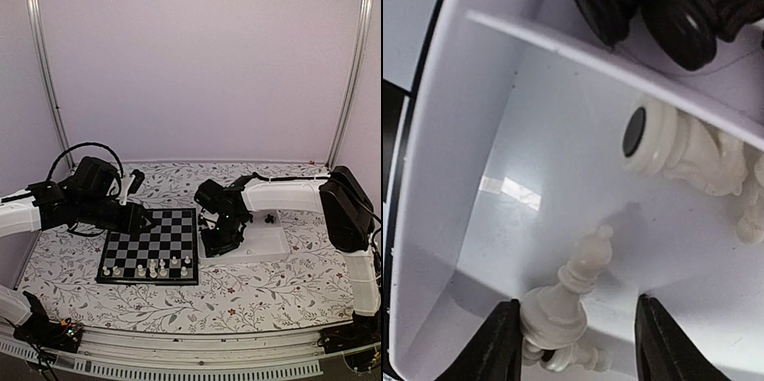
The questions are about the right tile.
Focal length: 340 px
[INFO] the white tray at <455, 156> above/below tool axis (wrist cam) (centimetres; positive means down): -5.7
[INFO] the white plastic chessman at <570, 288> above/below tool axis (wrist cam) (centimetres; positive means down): -1.8
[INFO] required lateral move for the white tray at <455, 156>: left
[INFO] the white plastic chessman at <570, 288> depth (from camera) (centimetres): 8.2
